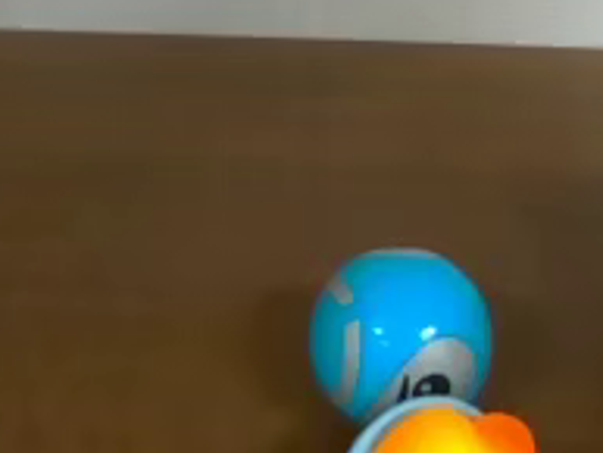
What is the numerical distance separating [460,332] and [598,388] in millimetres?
77

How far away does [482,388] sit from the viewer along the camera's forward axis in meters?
0.33

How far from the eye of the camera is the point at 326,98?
1.844ft

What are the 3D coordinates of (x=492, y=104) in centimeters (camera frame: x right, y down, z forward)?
(10.5, -6.7, 55.1)

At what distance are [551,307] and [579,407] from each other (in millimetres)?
57

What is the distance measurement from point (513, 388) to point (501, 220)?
0.364ft

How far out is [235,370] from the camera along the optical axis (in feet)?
1.24

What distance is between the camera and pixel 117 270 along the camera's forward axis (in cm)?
42.9

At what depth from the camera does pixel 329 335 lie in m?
0.33

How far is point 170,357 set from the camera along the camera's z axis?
38.2cm

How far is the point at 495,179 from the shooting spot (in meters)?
0.48

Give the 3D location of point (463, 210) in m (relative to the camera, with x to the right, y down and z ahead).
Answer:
(0.075, -0.007, 0.463)

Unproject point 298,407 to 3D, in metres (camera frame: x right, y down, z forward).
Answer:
(-0.001, 0.063, 0.358)

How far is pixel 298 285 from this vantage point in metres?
0.42

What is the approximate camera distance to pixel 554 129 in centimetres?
52.5
